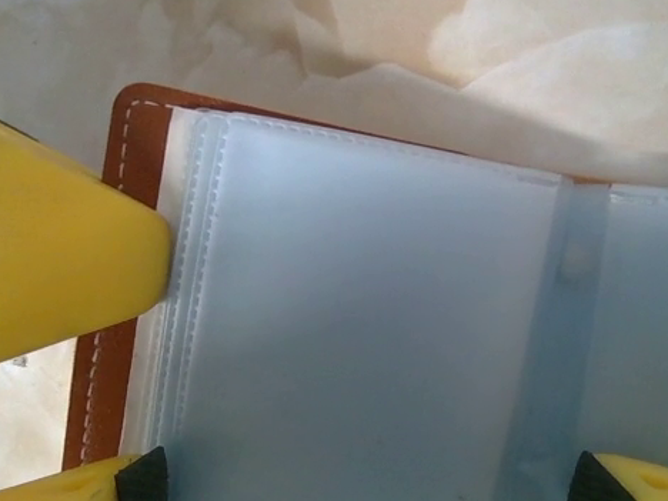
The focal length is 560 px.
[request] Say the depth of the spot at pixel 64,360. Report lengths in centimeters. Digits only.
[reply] 15
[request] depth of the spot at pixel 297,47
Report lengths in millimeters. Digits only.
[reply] 125
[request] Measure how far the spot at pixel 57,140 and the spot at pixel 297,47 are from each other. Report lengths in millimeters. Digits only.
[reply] 74
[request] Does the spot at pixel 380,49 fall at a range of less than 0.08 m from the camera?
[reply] no
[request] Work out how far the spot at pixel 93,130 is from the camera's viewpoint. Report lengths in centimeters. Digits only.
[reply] 15
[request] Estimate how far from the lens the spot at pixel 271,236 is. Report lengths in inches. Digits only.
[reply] 4
